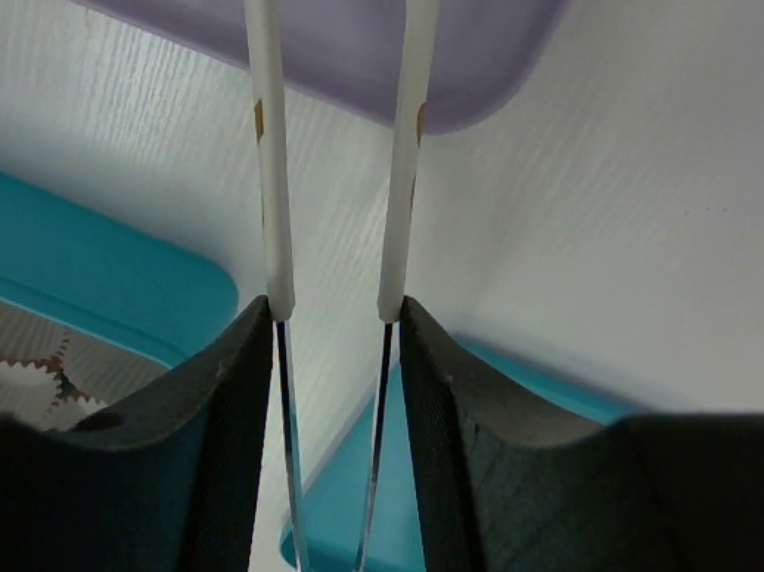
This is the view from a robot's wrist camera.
Q1. If you covered the half of the photo that does show the pleated white paper cup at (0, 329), which half would stay visible, left or right?
A1. right

Q2. Would the NumPy slice img[:, img.shape[1] // 2:] include the pleated white paper cup?
A2. no

